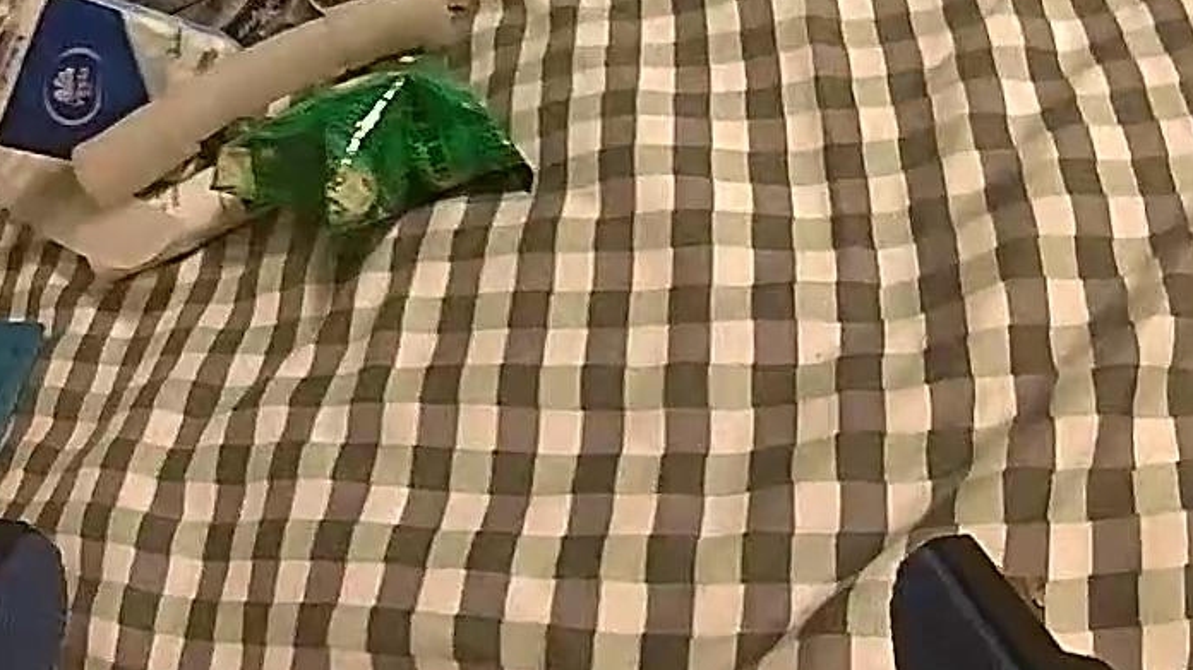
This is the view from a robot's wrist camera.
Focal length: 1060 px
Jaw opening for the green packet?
3.8 centimeters
